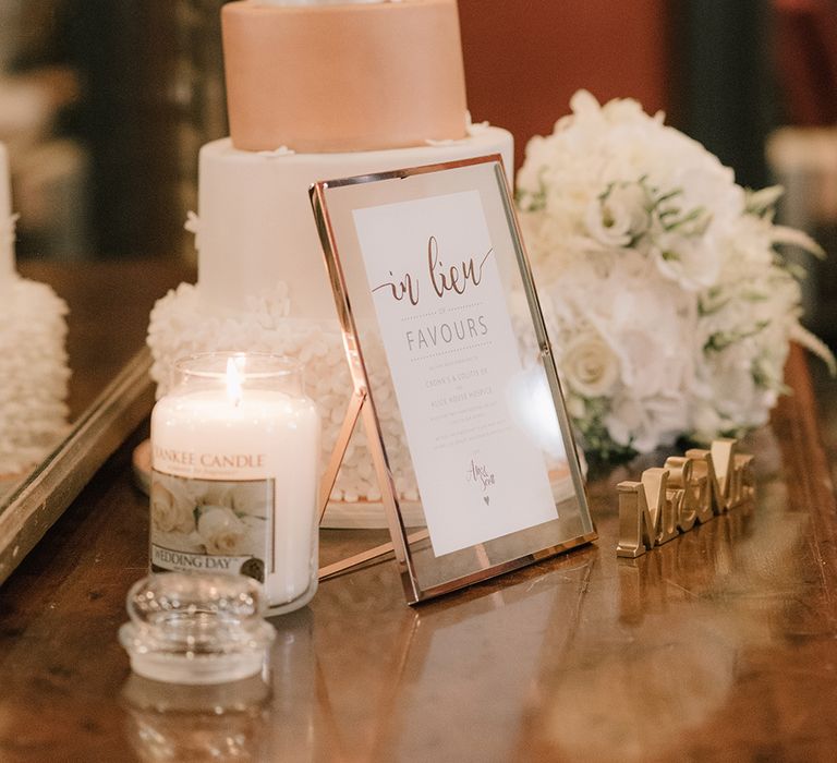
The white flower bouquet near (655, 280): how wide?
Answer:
Looks like 0.9 feet.
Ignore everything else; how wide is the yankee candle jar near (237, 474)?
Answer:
The yankee candle jar near (237, 474): about 0.3 feet.
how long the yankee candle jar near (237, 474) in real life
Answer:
Probably 0.5 feet.
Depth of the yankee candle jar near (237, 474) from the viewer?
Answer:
Estimated at 3.7 feet.
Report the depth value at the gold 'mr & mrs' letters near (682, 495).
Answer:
Around 4.2 feet.
